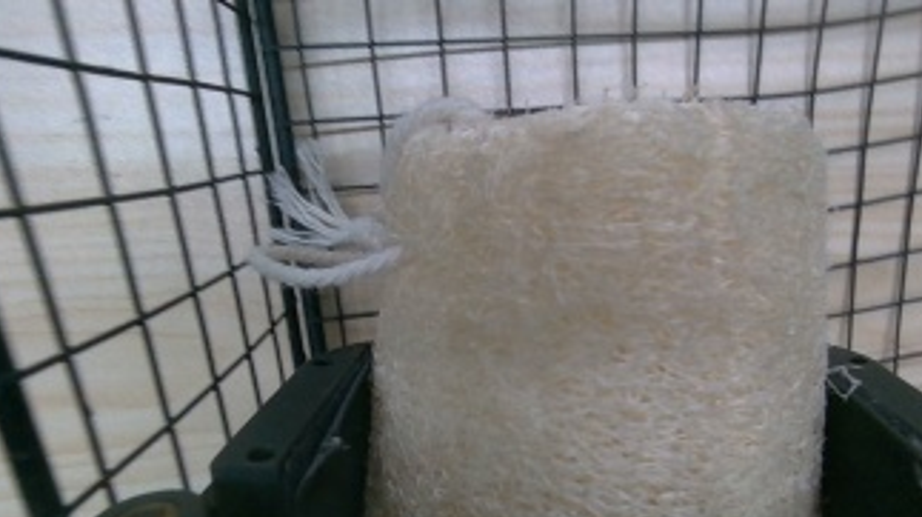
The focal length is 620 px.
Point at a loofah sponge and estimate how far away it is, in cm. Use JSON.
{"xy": [600, 398], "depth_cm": 6.9}
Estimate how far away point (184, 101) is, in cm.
12.0
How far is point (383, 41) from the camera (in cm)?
12.0
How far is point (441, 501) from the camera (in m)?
0.075
